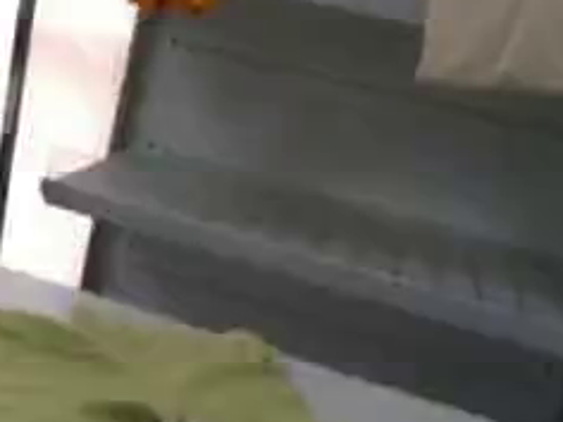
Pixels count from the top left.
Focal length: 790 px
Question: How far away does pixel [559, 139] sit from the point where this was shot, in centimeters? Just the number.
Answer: 138.1

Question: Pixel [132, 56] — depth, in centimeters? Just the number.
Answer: 148.6

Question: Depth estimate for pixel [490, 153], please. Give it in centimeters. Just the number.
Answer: 140.3

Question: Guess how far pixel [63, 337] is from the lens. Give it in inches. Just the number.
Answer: 20.1

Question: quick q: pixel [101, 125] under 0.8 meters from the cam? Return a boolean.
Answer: False

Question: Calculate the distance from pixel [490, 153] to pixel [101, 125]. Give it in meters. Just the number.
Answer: 0.808

